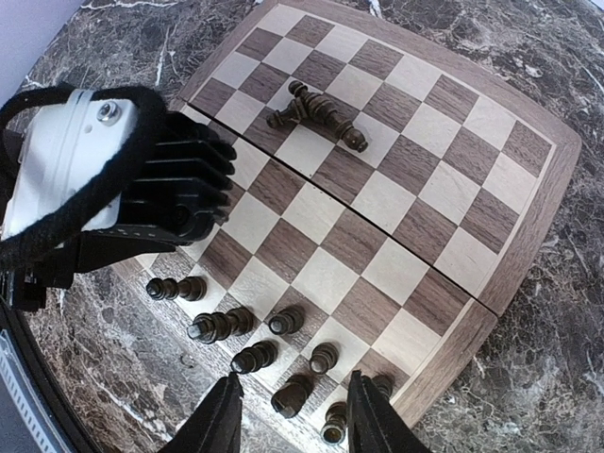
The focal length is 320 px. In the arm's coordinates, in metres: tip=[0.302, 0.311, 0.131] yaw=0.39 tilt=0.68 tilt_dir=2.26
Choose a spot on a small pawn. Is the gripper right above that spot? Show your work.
Small pawn: pixel (259, 356)
Spot straight below the gripper: (327, 351)
Gap right in the image ≈ -0.036 m
Gap up in the image ≈ -0.004 m
Image right, in the arm's axes = (cos(yaw), sin(yaw)) = (cos(0.39), sin(0.39)) = (0.925, 0.380)
Image up, in the arm's axes = (-sin(yaw), cos(yaw)) = (-0.380, 0.925)
Move = gap right × image right + gap up × image up = -0.036 × (0.925, 0.380) + (-0.004) × (-0.380, 0.925) = (-0.032, -0.017) m
New position = tip + move = (0.302, 0.311) + (-0.032, -0.017) = (0.270, 0.294) m
Distance to move = √((-0.032)² + (-0.017)²) = 0.036 m
Lined up (within 0.02 m)? 0.036 ≥ 0.02, so no
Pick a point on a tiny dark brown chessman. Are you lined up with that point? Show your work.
Tiny dark brown chessman: pixel (212, 327)
Spot straight below the gripper: (327, 351)
Gap right in the image ≈ -0.053 m
Gap up in the image ≈ 0.013 m
Image right, in the arm's axes = (cos(yaw), sin(yaw)) = (cos(0.39), sin(0.39)) = (0.925, 0.380)
Image up, in the arm's axes = (-sin(yaw), cos(yaw)) = (-0.380, 0.925)
Move = gap right × image right + gap up × image up = -0.053 × (0.925, 0.380) + 0.013 × (-0.380, 0.925) = (-0.054, -0.008) m
New position = tip + move = (0.302, 0.311) + (-0.054, -0.008) = (0.248, 0.303) m
Distance to move = √((-0.054)² + (-0.008)²) = 0.055 m
Lined up (within 0.02 m)? 0.055 ≥ 0.02, so no
